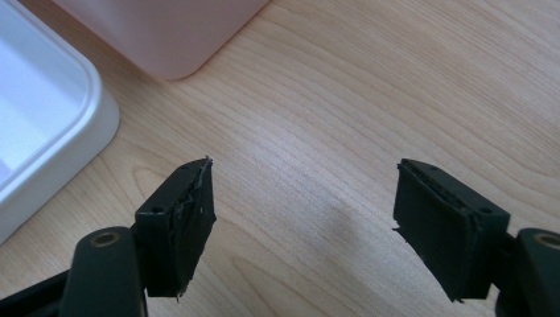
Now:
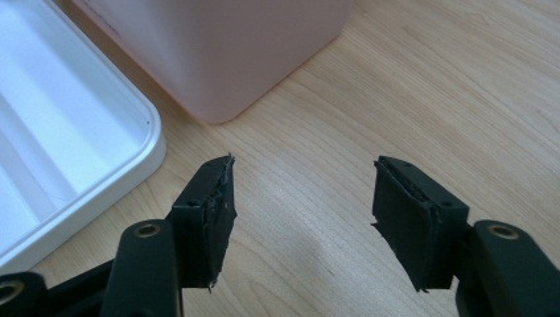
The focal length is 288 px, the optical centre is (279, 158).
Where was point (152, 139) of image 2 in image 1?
[91, 101]
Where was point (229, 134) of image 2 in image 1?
[193, 90]
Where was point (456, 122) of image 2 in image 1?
[461, 49]
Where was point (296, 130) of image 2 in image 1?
[272, 77]
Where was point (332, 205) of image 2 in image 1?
[321, 161]
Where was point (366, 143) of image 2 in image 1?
[357, 84]
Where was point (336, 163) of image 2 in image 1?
[322, 111]
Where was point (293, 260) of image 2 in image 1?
[281, 229]
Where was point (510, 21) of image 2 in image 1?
out of view
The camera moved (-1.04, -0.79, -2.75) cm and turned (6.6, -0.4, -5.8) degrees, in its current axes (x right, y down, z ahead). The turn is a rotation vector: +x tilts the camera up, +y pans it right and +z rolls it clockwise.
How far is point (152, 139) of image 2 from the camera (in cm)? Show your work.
Same point in image 1: (91, 101)
Lens distortion: small
Without the rotation = (91, 101) rotated by (-6.6, 0.4, 5.8) degrees = (102, 117)
Disparity in x = 102 - 152 = -50 px
Pixels from centre = 102 - 279 = -177 px
Depth = (focal length · move right - pixels from centre · move ahead) / disparity = (288 · (-1.04) - (-177) · (-2.75)) / (-50) = (-299.52 - 486.75) / (-50) = -786.27 / (-50) = 15.7 cm
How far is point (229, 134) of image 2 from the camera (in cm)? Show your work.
Same point in image 1: (193, 90)
Lens distortion: small
Without the rotation = (193, 90) rotated by (-6.6, 0.4, 5.8) degrees = (203, 116)
Disparity in x = 203 - 229 = -26 px
Pixels from centre = 203 - 279 = -76 px
Depth = (focal length · move right - pixels from centre · move ahead) / disparity = (288 · (-1.04) - (-76) · (-2.75)) / (-26) = (-299.52 - 209) / (-26) = -508.52 / (-26) = 19.6 cm
